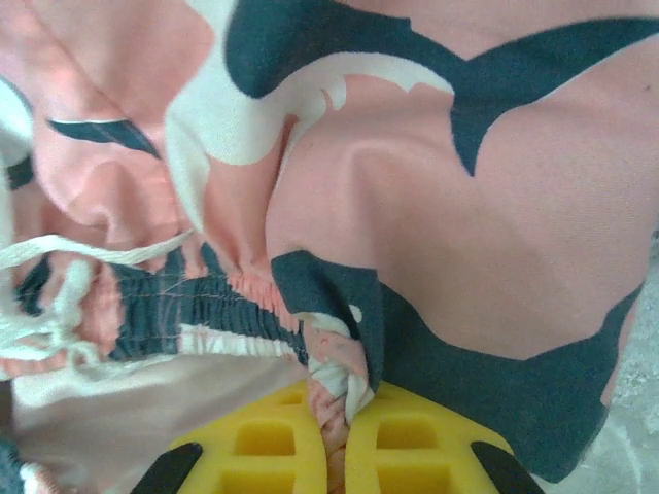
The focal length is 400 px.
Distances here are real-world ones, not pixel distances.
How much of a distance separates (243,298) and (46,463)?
0.09 meters

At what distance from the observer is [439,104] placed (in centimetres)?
10.7

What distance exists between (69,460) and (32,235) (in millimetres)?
76

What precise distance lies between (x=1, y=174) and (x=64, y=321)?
50 mm

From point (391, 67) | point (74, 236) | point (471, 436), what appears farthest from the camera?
point (74, 236)

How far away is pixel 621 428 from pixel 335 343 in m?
0.13

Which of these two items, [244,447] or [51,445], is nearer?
[244,447]

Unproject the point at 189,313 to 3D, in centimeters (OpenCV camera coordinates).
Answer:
(-4.2, 2.0, 12.0)

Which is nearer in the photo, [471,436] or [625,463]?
[471,436]

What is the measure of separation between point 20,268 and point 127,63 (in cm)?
7.6

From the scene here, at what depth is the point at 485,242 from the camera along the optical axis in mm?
106

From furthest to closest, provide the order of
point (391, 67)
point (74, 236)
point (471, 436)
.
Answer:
point (74, 236) > point (391, 67) > point (471, 436)

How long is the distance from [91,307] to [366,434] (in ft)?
0.34

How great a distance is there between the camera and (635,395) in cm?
14.2

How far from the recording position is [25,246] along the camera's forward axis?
0.402 ft

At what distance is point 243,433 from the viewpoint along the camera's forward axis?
2.70 inches

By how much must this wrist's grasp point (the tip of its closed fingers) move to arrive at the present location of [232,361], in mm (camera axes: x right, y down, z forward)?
(-33, 2, 36)

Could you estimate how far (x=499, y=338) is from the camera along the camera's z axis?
11.2 centimetres

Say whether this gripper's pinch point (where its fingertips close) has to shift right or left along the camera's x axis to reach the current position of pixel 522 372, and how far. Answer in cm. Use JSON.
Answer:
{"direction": "right", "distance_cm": 5.4}

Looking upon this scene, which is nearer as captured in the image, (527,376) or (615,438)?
(527,376)

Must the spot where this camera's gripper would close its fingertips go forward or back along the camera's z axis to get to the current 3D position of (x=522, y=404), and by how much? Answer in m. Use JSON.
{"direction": "forward", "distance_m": 0.021}

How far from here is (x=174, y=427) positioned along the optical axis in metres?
0.13

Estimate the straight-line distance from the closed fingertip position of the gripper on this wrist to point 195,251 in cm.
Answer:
6.2

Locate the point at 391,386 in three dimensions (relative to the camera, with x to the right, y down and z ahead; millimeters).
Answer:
(13, 30, 85)

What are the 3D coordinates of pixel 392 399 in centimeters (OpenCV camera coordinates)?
(1.2, 2.9, 7.7)

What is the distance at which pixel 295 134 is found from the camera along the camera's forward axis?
10.6 cm

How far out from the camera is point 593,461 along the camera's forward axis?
0.462ft
